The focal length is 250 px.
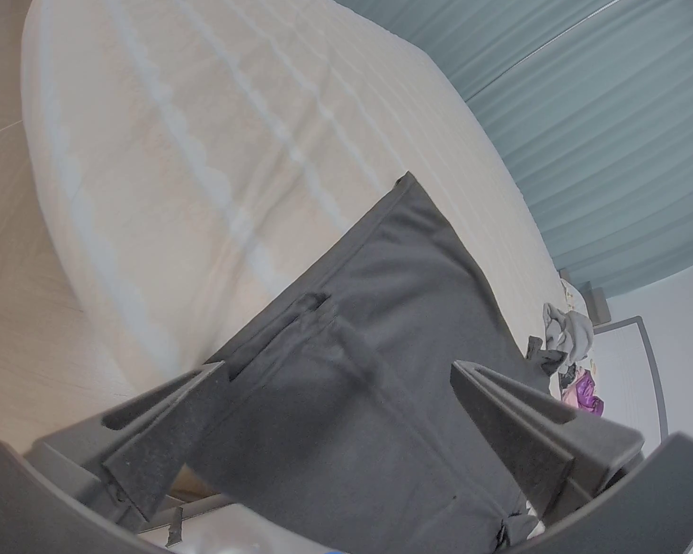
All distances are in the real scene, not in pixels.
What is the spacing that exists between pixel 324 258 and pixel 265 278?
1.83 inches

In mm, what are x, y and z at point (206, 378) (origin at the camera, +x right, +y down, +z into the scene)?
(-52, 40, 82)

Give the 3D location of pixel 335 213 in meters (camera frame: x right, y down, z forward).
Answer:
(-0.009, -0.051, 0.192)

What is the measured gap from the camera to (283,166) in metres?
0.170

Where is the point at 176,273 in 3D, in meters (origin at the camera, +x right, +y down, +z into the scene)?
(-0.088, 0.000, 0.113)

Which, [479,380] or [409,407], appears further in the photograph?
[409,407]

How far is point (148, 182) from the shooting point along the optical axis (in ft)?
0.358

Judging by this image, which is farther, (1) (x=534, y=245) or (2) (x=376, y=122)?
(1) (x=534, y=245)

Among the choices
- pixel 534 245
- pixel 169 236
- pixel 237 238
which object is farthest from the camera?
pixel 534 245

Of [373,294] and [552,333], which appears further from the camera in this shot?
[552,333]

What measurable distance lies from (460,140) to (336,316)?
2.000 ft

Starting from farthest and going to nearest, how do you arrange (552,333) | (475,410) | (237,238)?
1. (552,333)
2. (237,238)
3. (475,410)

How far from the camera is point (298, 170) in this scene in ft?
0.586

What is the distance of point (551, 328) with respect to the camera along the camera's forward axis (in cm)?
55.1

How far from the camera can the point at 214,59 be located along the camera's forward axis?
0.149 meters

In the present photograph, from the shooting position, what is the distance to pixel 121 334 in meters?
0.091

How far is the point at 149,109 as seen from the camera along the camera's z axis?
0.111 meters

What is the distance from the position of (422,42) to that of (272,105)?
5.472 feet

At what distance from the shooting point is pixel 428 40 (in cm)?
105.6

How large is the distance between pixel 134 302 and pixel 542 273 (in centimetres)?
105.7

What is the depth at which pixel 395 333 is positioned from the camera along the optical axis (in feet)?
0.632

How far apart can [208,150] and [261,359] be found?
5.34 inches

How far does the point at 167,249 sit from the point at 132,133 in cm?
8.1
